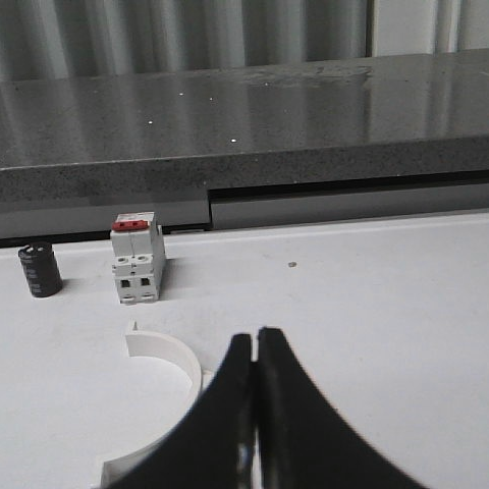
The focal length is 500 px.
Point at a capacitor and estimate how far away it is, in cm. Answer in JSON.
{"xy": [38, 257], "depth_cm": 47.2}
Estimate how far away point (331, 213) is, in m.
0.600
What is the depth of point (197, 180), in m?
0.551
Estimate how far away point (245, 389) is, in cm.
8.8
